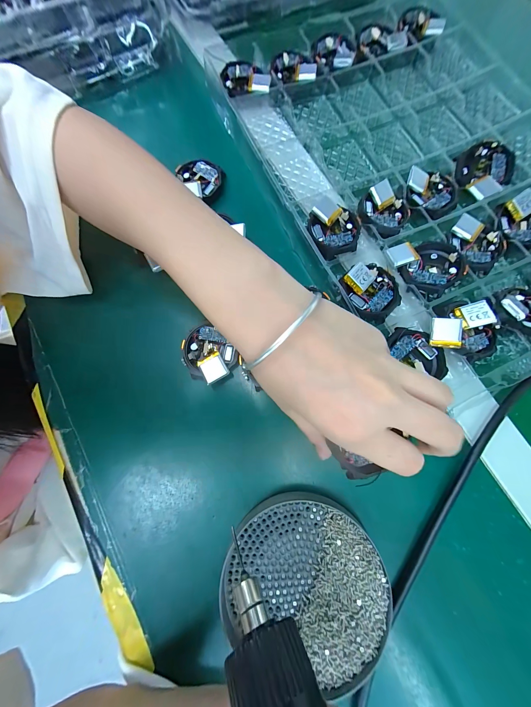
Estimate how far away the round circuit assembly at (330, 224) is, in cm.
22.5
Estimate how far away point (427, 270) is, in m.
0.208
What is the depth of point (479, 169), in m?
0.231
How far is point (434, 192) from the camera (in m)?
0.231
